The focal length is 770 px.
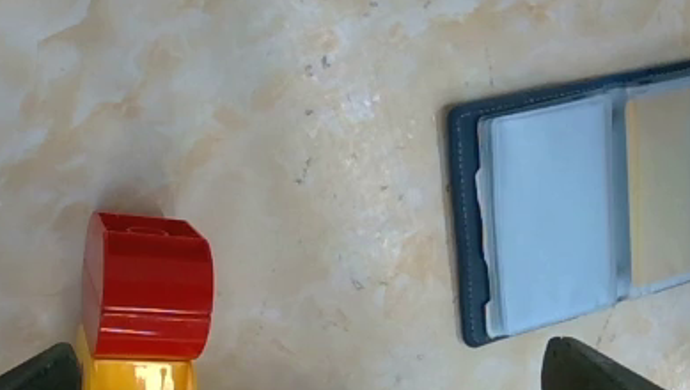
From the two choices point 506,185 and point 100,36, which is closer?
point 100,36

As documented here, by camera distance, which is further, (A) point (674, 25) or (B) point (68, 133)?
(A) point (674, 25)

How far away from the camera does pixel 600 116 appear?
32.7 cm

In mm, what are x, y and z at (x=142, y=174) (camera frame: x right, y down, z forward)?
(-71, -7, 269)

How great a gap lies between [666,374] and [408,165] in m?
0.19

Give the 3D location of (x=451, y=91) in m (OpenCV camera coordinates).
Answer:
(0.042, -0.041, 0.311)

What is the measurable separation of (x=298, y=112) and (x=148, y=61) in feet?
0.19

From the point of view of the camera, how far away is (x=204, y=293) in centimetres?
22.1

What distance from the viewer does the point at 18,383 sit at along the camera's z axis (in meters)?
0.12

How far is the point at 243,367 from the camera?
295 millimetres

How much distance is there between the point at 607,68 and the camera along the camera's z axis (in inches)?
13.32

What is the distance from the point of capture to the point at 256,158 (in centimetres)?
28.4

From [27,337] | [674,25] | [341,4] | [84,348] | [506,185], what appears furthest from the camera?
[674,25]

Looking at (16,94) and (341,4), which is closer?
(16,94)

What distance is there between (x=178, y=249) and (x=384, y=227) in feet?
0.35

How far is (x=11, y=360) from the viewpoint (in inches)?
10.28

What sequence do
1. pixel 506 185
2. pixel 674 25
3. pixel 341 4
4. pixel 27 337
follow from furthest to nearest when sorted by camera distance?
1. pixel 674 25
2. pixel 506 185
3. pixel 341 4
4. pixel 27 337

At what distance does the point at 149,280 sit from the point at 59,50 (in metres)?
0.09

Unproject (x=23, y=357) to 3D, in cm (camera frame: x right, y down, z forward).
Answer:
(-11.4, 5.7, 26.2)

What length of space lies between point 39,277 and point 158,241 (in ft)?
0.20

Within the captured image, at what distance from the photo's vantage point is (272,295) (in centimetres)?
29.5

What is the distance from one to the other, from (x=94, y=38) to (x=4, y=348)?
0.11 m

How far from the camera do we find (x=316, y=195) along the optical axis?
296 mm
